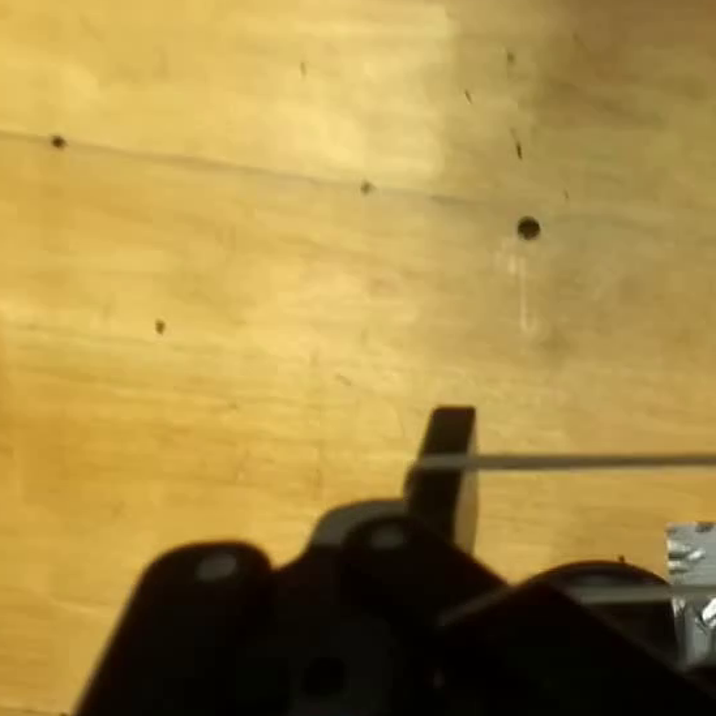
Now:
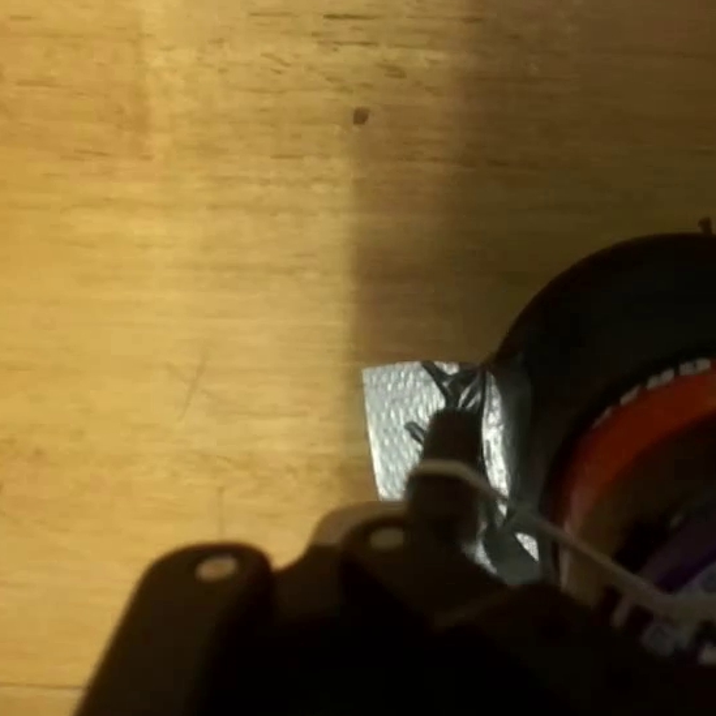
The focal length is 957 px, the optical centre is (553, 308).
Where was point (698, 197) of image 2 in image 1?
[621, 544]
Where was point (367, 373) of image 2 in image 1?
hidden
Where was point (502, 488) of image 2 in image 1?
hidden
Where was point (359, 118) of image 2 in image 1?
hidden
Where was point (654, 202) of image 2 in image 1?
[597, 544]
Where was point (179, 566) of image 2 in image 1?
on the gripper
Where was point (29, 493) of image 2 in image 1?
hidden
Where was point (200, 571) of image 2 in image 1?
on the gripper
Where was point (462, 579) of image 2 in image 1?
on the gripper
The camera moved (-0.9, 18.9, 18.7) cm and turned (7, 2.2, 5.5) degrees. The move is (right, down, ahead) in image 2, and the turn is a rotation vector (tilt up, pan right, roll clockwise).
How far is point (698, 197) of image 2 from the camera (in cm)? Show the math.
Same point in image 1: (621, 544)
Lens distortion: small
Corrected for the turn = (621, 544) rotated by (-7, -2.2, -5.5) degrees = (615, 665)
Shift in y = 665 - 197 = 468 px
Pixels from centre = 665 - 308 = 357 px
Depth = (focal length * move down - pixels from centre * move ahead) / shift = (957 * 18.9 - 357 * 18.7) / 468 = (18087.3 - 6675.9) / 468 = 11411.4 / 468 = 24.4 cm
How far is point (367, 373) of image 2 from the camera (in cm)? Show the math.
Same point in image 1: hidden, so can't triangulate
Estimated depth ~ 25.1 cm
